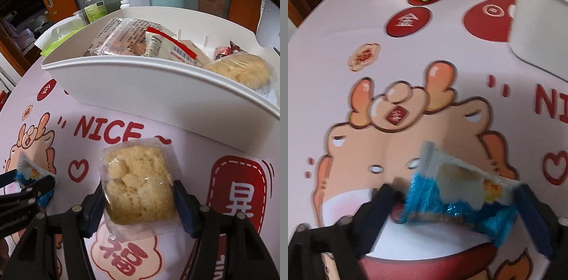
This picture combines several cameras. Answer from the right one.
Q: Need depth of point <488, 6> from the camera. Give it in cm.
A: 16.1 cm.
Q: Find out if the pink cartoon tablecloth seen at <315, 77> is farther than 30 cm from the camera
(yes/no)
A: No.
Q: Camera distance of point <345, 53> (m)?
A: 0.172 m.
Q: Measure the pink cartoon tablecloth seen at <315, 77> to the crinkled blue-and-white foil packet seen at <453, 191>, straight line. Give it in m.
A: 0.209 m.
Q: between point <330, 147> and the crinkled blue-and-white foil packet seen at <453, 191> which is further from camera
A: Point <330, 147>.
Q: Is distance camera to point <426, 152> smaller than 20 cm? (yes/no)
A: Yes.
